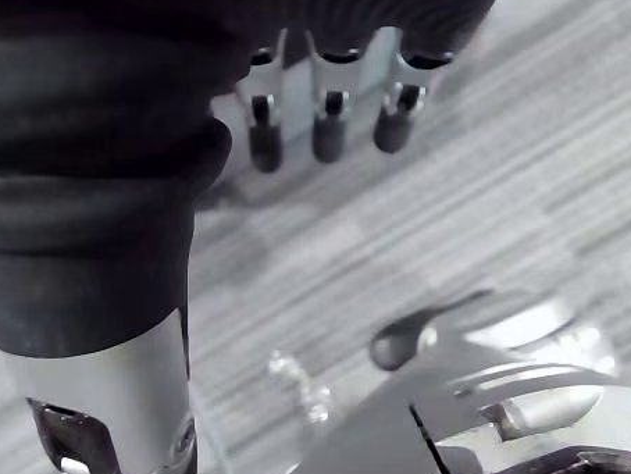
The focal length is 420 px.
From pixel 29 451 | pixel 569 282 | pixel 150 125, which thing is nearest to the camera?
pixel 150 125

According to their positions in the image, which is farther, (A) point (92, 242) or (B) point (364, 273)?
(B) point (364, 273)

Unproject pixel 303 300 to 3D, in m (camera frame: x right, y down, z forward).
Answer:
(-0.016, 0.086, 0.573)

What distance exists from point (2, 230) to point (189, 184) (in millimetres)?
35

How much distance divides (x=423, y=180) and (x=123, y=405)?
0.46 m

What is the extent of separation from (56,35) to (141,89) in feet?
0.04

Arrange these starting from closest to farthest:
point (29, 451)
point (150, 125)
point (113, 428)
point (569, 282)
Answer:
1. point (150, 125)
2. point (113, 428)
3. point (569, 282)
4. point (29, 451)

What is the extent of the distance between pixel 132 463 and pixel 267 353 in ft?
1.28

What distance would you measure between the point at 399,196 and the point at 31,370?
0.46 meters

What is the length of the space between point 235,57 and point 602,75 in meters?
0.60

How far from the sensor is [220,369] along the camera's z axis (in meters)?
0.60

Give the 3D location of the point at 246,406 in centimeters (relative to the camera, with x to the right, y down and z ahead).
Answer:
(-9.4, 23.1, 58.6)

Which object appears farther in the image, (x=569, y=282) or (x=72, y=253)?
(x=569, y=282)

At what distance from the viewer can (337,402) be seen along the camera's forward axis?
557 mm

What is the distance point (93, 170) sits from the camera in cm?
7.8

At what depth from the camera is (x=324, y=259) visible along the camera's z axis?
0.57m

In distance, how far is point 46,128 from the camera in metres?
0.07

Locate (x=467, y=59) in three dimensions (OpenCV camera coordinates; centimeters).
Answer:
(20.4, -23.9, 54.1)

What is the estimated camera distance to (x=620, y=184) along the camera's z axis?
1.622ft

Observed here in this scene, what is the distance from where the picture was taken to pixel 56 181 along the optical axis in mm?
77

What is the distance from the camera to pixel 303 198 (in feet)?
1.91

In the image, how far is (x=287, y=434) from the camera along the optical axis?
0.57 metres

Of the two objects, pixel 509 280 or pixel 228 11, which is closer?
pixel 228 11
